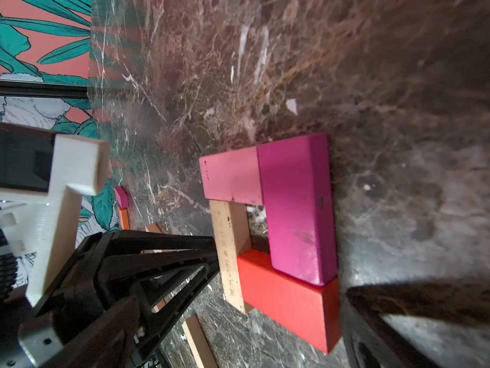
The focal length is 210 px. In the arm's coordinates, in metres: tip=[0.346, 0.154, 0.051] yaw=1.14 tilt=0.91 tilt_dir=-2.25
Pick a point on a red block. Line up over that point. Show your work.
Red block: pixel (290, 302)
Where the gripper would land: (274, 282)
Offset right in the image ≈ 0.011 m
Offset up in the image ≈ -0.004 m
Image right, in the arm's axes = (cos(yaw), sin(yaw)) = (cos(1.14), sin(1.14)) = (0.418, 0.909)
Image up, in the arm's axes = (-sin(yaw), cos(yaw)) = (-0.909, 0.418)
Move = offset right * image right + offset up * image up = 0.011 * (0.418, 0.909) + (-0.004) * (-0.909, 0.418) = (0.008, 0.008) m
New position = tip + move = (0.346, 0.154) + (0.008, 0.008) = (0.354, 0.162) m
Length of the move = sqrt(0.008^2 + 0.008^2) = 0.011 m
Lined up already (within 0.02 m)? 0.011 < 0.02, so yes
